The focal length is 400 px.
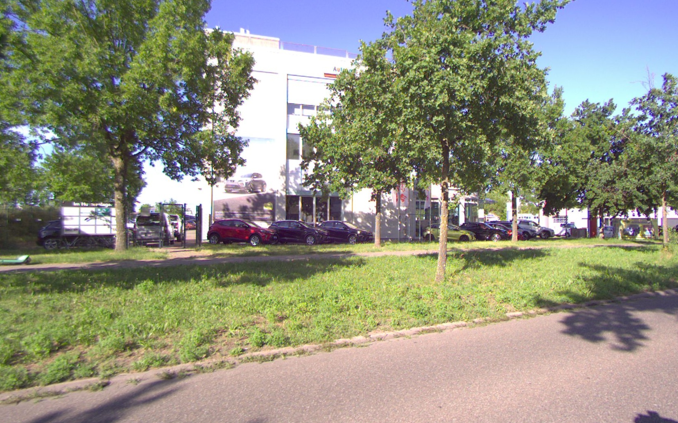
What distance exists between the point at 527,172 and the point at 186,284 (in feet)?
82.9

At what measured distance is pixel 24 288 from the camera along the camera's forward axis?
790 centimetres

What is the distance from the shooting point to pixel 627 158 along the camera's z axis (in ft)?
56.0

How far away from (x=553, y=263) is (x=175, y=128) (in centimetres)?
1430

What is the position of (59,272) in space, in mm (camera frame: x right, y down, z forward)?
(-6552, 1378, 9601)

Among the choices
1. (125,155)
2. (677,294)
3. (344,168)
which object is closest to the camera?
(677,294)

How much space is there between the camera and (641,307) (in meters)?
7.25

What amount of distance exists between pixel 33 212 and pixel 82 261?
18.9m

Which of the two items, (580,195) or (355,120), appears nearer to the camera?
(355,120)

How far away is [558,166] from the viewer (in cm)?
2494

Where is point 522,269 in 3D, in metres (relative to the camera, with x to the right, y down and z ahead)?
(5.19, 1.57, 11.27)

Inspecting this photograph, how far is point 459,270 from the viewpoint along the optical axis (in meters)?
11.2

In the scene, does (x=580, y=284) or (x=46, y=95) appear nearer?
(x=580, y=284)

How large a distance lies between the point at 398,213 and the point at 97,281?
24.7 meters

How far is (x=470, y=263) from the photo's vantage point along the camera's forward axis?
41.9 ft

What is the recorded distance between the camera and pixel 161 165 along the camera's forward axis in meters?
20.0

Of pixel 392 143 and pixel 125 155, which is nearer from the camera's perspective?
pixel 125 155

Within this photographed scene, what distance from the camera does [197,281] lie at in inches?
341

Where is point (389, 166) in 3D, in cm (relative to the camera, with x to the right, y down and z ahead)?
(265, -227, 2093)

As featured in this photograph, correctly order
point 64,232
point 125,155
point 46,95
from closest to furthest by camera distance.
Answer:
1. point 46,95
2. point 125,155
3. point 64,232

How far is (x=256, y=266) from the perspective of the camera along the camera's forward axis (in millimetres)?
11649

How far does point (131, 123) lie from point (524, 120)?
40.8 ft

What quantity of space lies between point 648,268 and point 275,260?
1135cm
